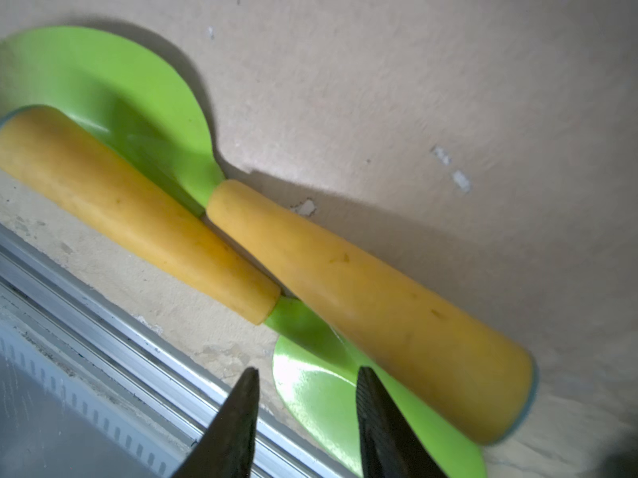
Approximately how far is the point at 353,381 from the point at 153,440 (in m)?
0.170

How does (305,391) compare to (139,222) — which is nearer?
(139,222)

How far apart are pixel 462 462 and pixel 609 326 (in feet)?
0.242

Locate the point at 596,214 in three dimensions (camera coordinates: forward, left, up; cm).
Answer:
(7.6, -7.5, 0.6)

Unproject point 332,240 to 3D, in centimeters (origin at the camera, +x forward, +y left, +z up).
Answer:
(8.7, -0.4, -0.1)

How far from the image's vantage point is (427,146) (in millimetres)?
81

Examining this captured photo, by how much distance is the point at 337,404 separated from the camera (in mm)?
122

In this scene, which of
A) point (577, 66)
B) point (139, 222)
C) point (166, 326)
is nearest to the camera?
point (577, 66)

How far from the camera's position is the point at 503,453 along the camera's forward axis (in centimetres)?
11.4

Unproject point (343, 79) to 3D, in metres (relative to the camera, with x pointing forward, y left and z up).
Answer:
(0.080, -0.007, 0.045)

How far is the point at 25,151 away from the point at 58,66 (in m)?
0.042

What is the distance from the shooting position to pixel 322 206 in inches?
3.79

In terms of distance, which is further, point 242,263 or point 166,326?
point 166,326

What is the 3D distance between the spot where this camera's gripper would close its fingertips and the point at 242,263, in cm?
5.0

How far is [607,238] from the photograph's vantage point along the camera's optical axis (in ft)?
0.253

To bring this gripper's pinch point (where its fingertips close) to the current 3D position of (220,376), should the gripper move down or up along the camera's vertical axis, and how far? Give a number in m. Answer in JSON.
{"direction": "down", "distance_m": 0.022}

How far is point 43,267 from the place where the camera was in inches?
6.46

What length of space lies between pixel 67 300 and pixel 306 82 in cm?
20.2

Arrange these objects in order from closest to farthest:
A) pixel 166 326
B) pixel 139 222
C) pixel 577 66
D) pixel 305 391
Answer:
pixel 577 66
pixel 139 222
pixel 305 391
pixel 166 326

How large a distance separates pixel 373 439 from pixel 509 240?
0.068 metres

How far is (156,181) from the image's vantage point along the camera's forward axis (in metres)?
0.105

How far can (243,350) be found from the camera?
5.33 inches

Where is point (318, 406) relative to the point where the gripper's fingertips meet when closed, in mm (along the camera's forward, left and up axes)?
(32, -3, -24)

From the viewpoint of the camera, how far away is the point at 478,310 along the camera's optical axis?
0.094 meters

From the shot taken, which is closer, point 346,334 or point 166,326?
point 346,334

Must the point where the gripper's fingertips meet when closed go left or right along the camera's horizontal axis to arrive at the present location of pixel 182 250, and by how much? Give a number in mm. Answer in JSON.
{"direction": "left", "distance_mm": 46}

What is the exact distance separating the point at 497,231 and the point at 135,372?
0.702ft
